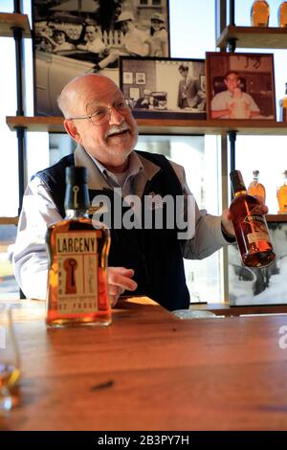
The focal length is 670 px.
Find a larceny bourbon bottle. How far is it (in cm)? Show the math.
Position in the image: (77, 260)
Edge pixels: (77, 167), (78, 324)
Size in pixels = √((78 - 77)² + (324 - 167)²) = 157 px
True size ≈ 24.5 cm
Distance from the camera = focal length × true size / size in pixels = 670 × 24.5 / 157 = 104.6 cm
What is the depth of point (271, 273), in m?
2.352
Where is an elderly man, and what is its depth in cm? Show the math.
Position in the image: (108, 173)
Edge pixels: (60, 95), (173, 307)
Size in pixels = √((173 - 60)² + (307 - 95)²) = 240 px
True size ≈ 61.0 cm
Distance from the camera = focal length × true size / size in pixels = 670 × 61.0 / 240 = 170.3 cm
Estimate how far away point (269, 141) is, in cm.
243.8
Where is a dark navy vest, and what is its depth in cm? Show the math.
Position in the image: (139, 243)
Edge pixels: (72, 155), (188, 304)
Size in pixels = √((188 - 72)² + (304 - 155)²) = 189 px
True size ≈ 49.0 cm
Distance from the camera = focal length × true size / size in pixels = 670 × 49.0 / 189 = 173.7 cm
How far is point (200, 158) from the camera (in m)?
2.380
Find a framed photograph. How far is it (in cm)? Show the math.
Position in the image: (165, 90)
Edge pixels: (120, 77), (206, 96)
Size in pixels = √((206 - 120)² + (96 - 77)²) = 88 px
True size ≈ 29.8 cm
Distance from the camera = focal length × true size / size in pixels = 670 × 29.8 / 88 = 226.9 cm
